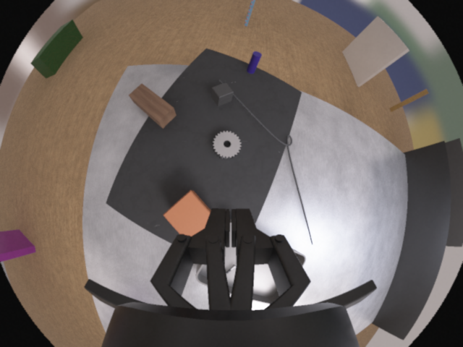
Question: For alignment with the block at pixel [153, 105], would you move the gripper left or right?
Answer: Left.

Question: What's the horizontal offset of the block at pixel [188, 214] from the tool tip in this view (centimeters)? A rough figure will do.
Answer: Left: 5 centimeters.

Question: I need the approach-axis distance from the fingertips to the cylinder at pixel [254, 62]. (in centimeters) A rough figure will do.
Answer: About 25 centimeters.

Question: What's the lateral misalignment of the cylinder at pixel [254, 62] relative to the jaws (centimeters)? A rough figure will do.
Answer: Right: 5 centimeters.

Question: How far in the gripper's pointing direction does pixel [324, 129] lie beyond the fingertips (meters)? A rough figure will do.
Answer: About 0.24 meters.

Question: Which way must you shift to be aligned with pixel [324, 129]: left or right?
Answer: Right.

